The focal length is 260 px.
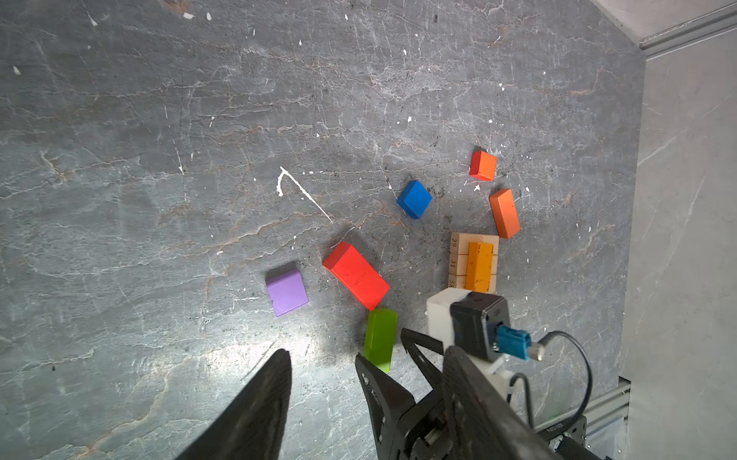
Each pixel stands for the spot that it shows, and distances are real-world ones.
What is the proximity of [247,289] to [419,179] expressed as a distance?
0.212m

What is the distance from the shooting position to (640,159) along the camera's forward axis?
60.8cm

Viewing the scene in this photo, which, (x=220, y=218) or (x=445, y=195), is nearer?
(x=220, y=218)

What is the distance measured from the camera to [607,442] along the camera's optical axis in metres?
0.549

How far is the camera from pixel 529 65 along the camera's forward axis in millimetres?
392

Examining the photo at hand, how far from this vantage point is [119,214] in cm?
18.9

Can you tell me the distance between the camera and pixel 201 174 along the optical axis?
0.210 metres

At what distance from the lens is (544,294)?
0.433 m

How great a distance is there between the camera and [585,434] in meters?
0.493

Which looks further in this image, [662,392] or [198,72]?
[662,392]

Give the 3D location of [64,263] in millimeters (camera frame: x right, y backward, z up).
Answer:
(-210, -177, -30)

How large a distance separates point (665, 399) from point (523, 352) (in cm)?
69.7

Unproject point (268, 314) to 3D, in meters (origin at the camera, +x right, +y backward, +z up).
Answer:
(-0.092, -0.237, -0.083)

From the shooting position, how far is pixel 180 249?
20.6cm

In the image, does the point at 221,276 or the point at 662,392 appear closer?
the point at 221,276

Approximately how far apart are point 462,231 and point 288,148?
0.237 m

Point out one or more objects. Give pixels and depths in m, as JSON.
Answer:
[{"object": "tower", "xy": [474, 263], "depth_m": 0.318}]

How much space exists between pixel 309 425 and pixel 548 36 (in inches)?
23.61
